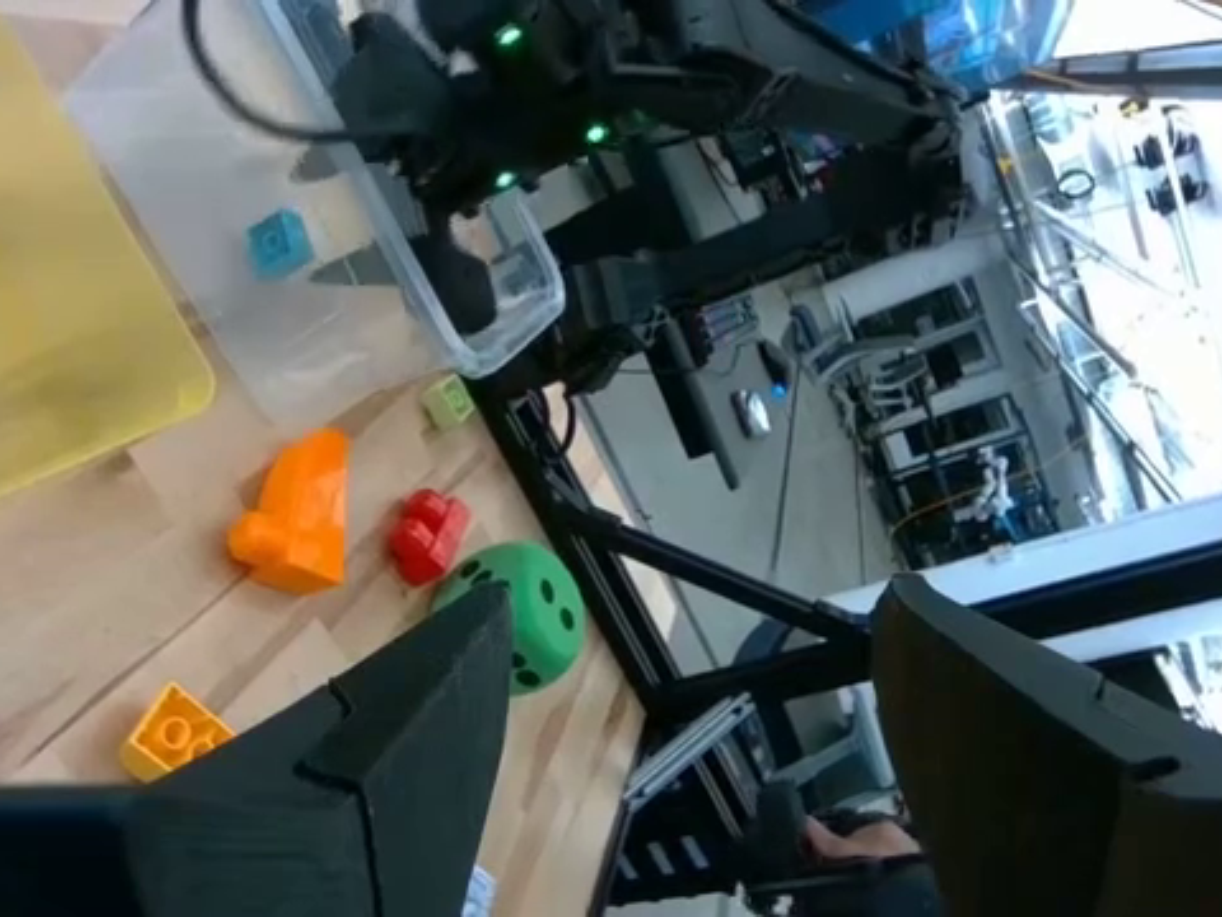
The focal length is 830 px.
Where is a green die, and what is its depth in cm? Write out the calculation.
Location: (543, 650)
Edges: (470, 557), (569, 662)
Span in pixels = √((569 − 470)² + (662 − 557)²) = 144 px
Physical span ≈ 10.1 cm
Distance from the camera = focal length × physical span / span in pixels = 830 × 10.1 / 144 = 58.2 cm
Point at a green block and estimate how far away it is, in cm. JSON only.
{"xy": [446, 398], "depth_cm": 63.8}
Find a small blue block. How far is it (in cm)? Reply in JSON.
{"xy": [278, 240], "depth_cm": 44.1}
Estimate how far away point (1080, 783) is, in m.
0.062
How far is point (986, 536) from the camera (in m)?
5.015
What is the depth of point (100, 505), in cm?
37.9
